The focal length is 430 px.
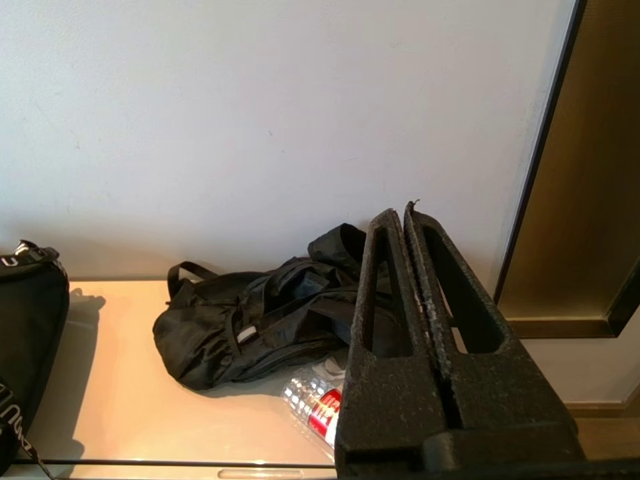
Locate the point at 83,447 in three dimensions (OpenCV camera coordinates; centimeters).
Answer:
(-35.0, 30.9, 65.4)

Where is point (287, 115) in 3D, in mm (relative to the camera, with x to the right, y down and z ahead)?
(-44, -171, 594)

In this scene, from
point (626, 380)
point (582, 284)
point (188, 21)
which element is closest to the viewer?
point (188, 21)

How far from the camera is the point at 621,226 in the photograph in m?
0.714

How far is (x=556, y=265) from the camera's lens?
791mm

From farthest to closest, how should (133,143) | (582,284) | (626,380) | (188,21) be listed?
1. (626,380)
2. (582,284)
3. (133,143)
4. (188,21)

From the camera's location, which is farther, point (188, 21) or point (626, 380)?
point (626, 380)

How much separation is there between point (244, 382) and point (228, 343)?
0.065m

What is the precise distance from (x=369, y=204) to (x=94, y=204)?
0.467m

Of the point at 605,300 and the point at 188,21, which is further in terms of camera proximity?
the point at 605,300

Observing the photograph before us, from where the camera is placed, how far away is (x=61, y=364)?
0.760 m

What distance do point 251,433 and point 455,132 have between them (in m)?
0.523

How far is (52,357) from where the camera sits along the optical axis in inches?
26.73

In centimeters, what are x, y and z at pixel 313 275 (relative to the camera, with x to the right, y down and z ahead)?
(-0.8, 5.5, 67.0)

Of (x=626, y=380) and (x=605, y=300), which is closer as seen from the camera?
(x=605, y=300)

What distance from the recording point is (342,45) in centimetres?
51.9

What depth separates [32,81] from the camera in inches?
23.42

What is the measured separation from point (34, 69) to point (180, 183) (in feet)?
0.768

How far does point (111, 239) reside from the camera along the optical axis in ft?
2.681

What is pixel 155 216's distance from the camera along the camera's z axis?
0.762 m

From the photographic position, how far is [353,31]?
0.505m

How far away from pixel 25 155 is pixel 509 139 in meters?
0.727

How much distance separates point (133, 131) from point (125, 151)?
0.043m
